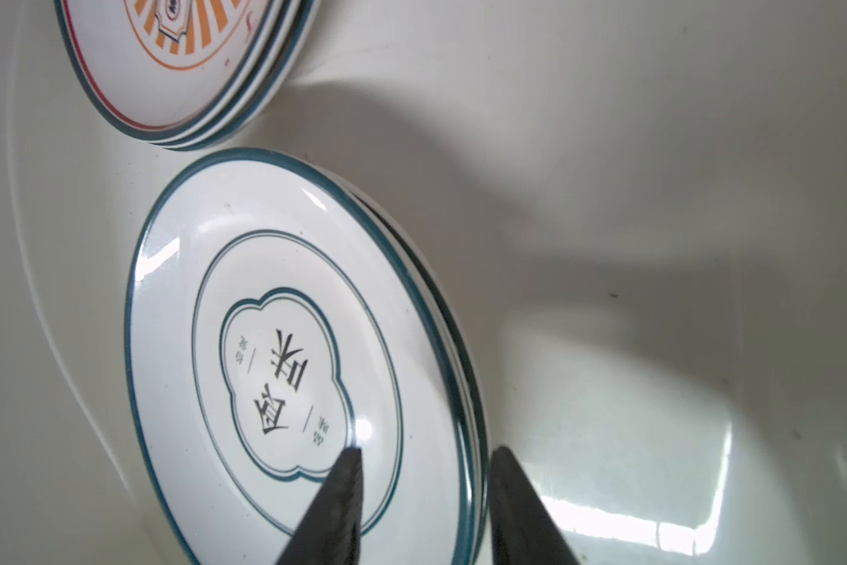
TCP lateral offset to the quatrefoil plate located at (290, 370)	5.3 centimeters left.
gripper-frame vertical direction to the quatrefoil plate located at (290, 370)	Down.
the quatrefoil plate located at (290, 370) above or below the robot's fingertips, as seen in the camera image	Above.
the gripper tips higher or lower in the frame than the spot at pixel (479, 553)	Higher.
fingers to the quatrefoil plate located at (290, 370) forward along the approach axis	6.0 centimeters.
